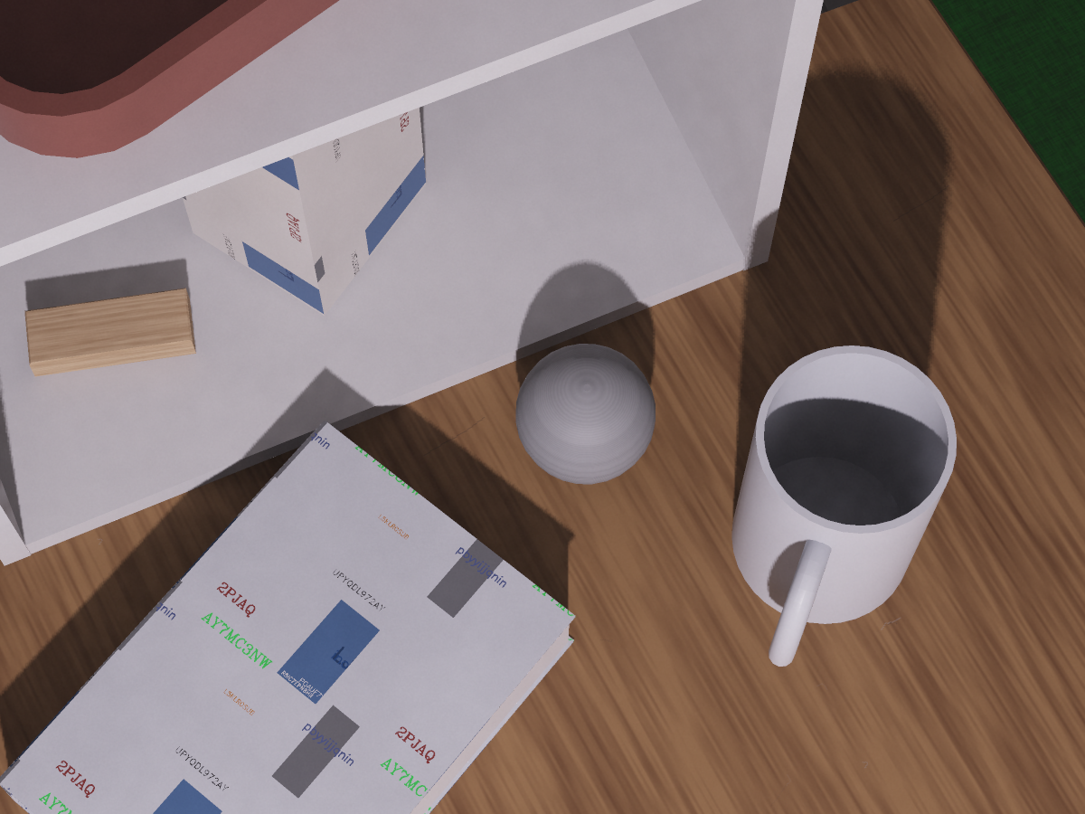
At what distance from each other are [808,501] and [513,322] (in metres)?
0.144

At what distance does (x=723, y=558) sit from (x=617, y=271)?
0.131m

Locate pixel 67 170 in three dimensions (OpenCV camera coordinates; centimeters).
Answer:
(-15.0, -7.5, 76.7)

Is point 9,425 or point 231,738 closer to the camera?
point 231,738

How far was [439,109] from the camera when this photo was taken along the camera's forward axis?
1.051 metres

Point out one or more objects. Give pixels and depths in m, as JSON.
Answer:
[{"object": "mug", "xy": [844, 469], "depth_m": 0.999}, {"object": "block", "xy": [109, 332], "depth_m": 0.997}]

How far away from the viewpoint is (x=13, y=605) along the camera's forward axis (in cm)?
98.1

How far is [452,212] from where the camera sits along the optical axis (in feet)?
3.391

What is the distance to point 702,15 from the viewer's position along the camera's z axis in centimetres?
94.6

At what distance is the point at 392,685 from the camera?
93.3cm

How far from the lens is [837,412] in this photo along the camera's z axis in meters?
0.955

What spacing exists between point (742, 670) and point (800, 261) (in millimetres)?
183

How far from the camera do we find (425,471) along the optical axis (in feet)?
3.290

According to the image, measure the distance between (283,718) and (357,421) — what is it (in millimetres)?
140

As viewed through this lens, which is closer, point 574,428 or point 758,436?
point 758,436

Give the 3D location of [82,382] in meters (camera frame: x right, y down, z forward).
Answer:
(-0.190, -0.010, 1.004)

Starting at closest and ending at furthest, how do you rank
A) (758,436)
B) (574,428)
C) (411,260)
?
(758,436)
(574,428)
(411,260)

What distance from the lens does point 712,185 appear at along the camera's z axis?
3.382 feet
